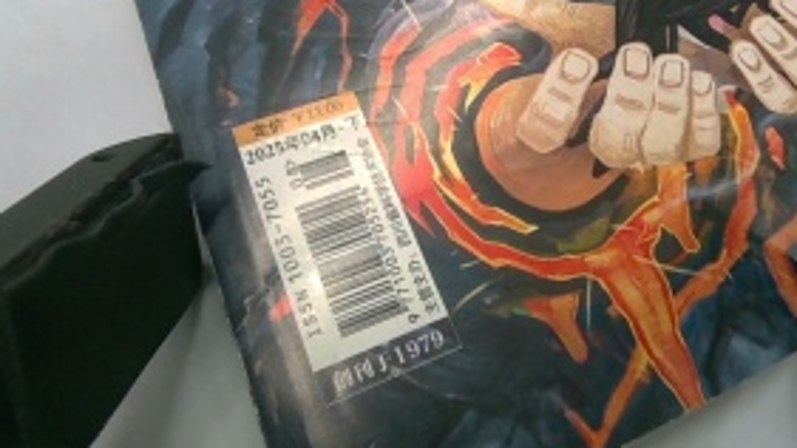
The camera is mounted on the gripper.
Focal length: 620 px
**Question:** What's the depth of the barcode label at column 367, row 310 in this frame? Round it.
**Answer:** 9 cm

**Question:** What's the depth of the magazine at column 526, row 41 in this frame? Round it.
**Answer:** 11 cm

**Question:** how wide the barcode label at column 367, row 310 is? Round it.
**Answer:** 2 cm

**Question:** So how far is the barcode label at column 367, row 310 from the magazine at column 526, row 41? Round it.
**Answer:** 5 cm

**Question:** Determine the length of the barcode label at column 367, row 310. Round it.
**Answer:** 4 cm

